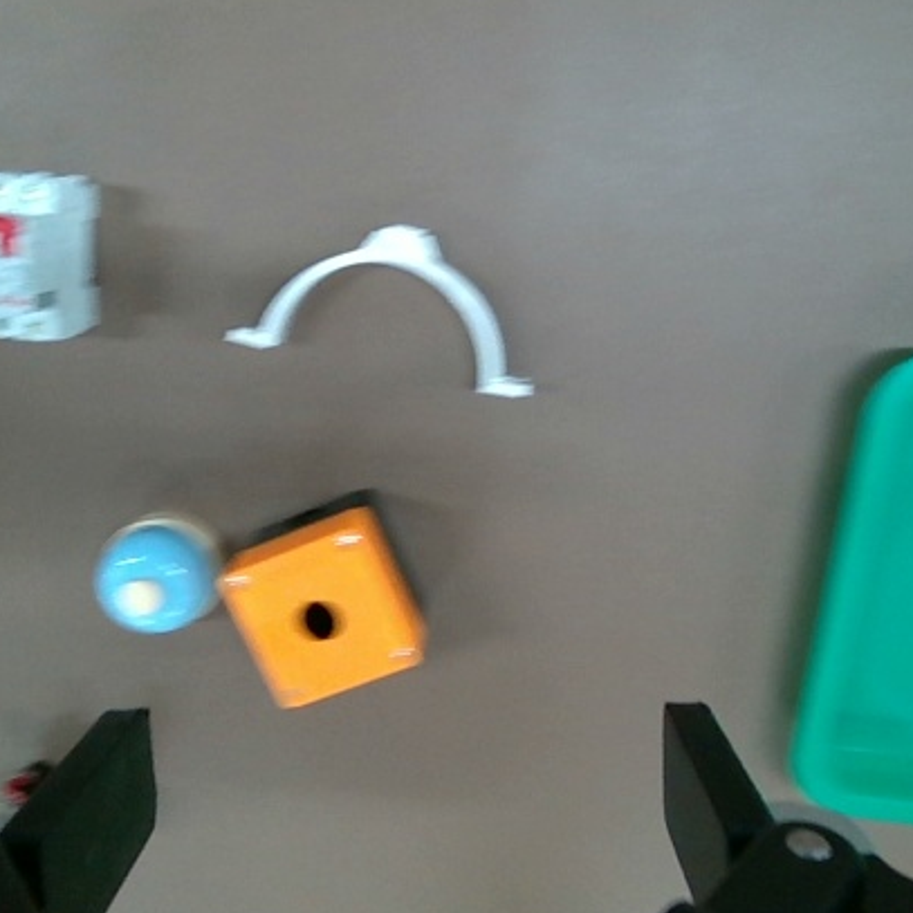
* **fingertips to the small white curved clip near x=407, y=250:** 302 millimeters
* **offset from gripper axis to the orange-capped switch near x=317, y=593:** 59 millimeters to the left; 62 millimeters down
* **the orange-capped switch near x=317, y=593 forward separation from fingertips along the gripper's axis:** 254 millimeters
